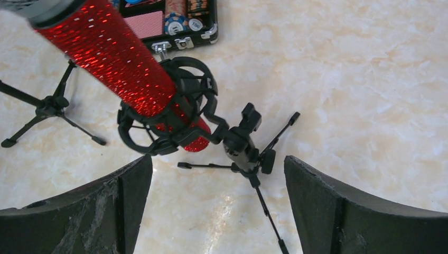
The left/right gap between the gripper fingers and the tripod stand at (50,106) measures 30 centimetres left.
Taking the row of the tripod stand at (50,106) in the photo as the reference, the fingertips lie below it.
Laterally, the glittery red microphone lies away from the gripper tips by 7 centimetres left.
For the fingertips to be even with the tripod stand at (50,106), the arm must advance 21 centimetres.
